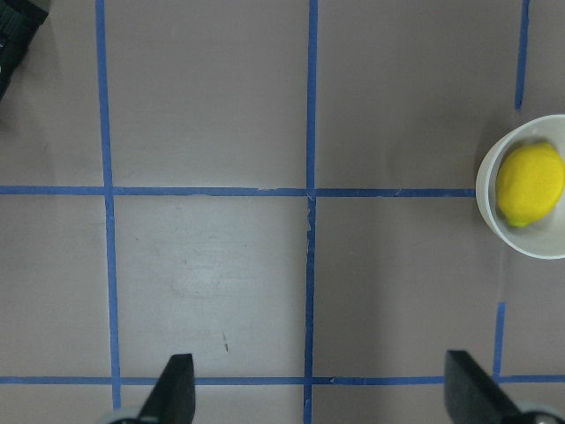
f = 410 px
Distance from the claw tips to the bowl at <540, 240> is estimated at 41.8 centimeters.
